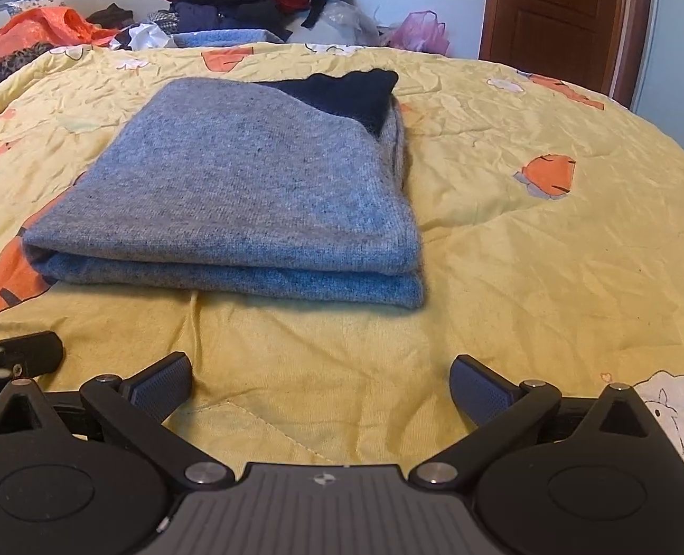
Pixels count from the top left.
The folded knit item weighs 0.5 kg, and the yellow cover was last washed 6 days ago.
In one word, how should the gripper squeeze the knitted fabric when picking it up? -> Gently
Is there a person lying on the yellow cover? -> No, nobody is there.
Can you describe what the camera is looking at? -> A folded gray knit garment with a dark piece at its far corner lies on a yellow cover with cartoon patterns. Black gripper fingers are visible along the bottom edge, and more fabrics and a pink plastic bag are piled in the background. A brown door stands at the upper right.
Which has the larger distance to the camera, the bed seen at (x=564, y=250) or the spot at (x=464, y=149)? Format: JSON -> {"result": "spot at (x=464, y=149)"}
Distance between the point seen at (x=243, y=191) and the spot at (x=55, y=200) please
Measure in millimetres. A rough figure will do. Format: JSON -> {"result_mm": 164}
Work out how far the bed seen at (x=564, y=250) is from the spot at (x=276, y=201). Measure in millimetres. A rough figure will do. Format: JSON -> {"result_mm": 171}
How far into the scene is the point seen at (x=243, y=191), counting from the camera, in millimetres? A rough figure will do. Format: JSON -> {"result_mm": 205}
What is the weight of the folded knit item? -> The folded knit item weighs 0.5 kg.
